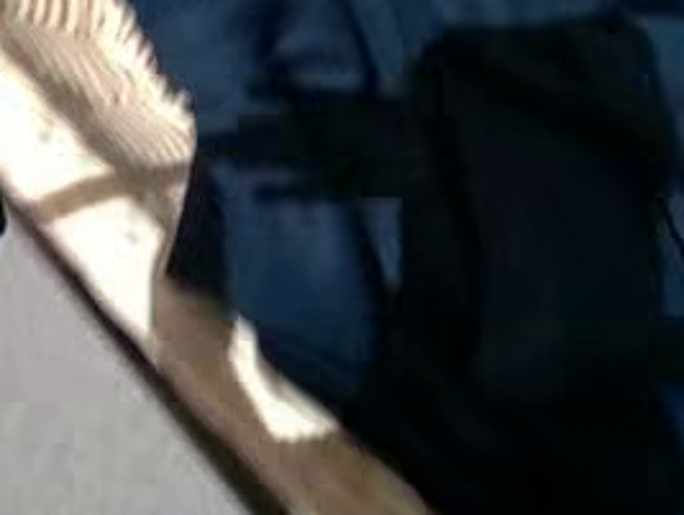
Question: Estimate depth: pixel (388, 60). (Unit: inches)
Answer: Roughly 7.9 in.

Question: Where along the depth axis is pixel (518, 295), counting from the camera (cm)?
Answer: Roughly 18.5 cm.

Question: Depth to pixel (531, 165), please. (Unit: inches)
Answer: Maybe 7.4 in.

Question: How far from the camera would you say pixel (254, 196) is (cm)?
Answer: I'd estimate 19.4 cm.

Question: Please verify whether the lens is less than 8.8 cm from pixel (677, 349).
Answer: no

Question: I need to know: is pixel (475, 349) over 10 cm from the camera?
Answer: yes

